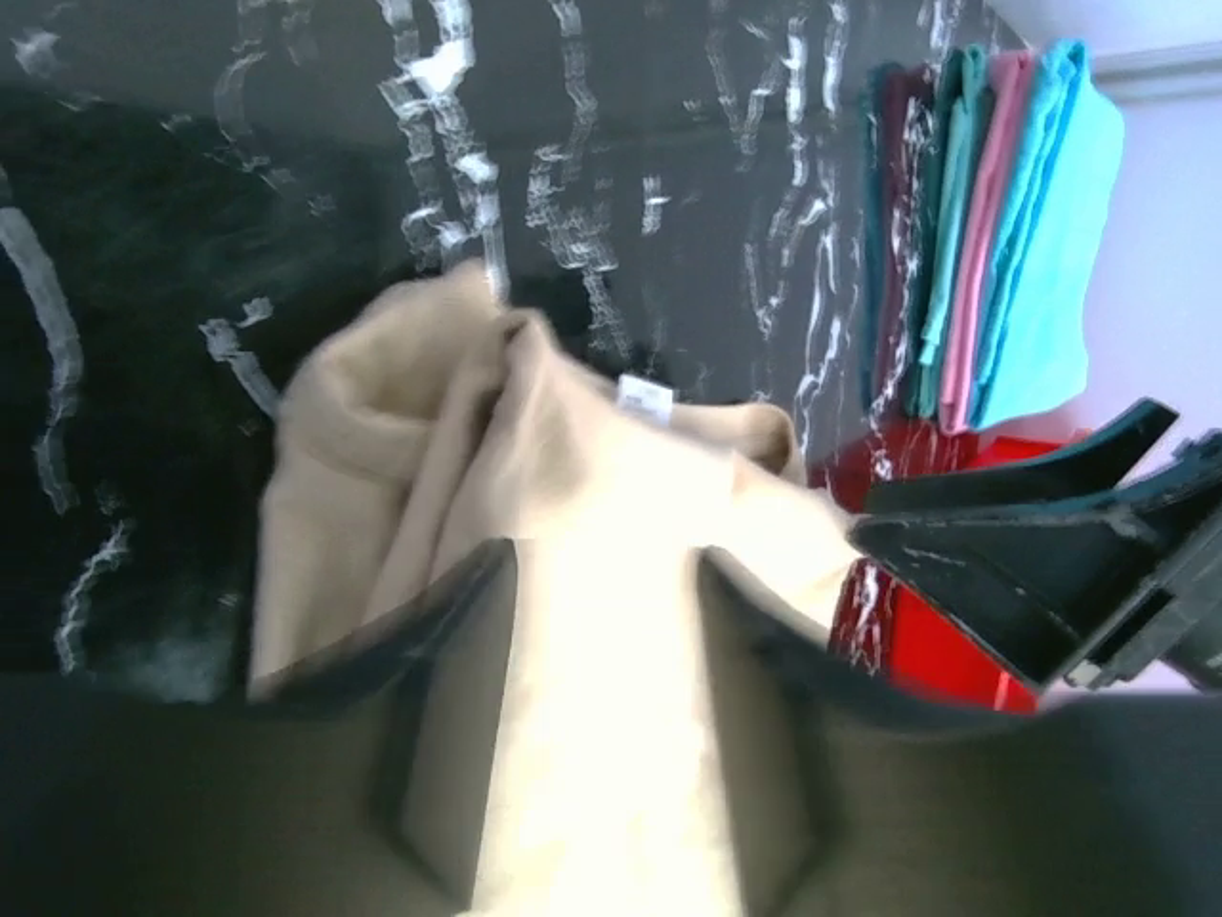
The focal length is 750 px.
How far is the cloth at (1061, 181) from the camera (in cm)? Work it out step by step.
True span ≈ 21.7 cm
Opposite edges: (1024, 415), (1083, 47)
Apparent span = √((1083 − 1024)² + (415 − 47)²) = 373 px
Depth = focal length × true span / apparent span = 750 × 21.7 / 373 = 43.6 cm
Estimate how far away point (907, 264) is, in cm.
41.4
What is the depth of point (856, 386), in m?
0.38
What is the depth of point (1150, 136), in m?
0.59
